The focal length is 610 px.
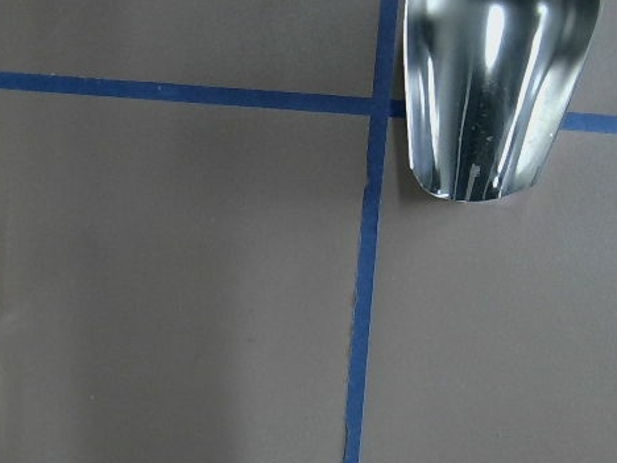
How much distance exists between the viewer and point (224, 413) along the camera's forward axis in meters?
0.344

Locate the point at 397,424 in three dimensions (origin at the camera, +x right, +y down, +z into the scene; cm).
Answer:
(5.0, 10.9, 34.6)

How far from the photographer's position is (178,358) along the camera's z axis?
1.127 feet

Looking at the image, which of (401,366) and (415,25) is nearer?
(415,25)

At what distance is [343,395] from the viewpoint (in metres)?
0.346

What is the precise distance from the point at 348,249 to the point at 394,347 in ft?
0.201

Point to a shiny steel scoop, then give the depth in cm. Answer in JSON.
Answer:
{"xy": [501, 57], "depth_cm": 32.0}

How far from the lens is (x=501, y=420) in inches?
13.68

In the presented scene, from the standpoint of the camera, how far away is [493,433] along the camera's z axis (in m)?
0.347

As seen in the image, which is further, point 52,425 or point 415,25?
point 52,425

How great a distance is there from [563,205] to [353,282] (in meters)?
0.125

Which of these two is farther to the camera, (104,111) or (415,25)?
(104,111)

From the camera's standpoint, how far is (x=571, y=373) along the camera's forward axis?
0.348 meters

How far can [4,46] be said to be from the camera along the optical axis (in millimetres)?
341

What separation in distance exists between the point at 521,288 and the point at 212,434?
193 mm

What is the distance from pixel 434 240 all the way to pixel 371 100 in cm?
8.6

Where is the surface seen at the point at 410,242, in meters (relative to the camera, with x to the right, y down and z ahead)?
(0.057, 0.006, 0.346)

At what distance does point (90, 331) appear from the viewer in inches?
13.47
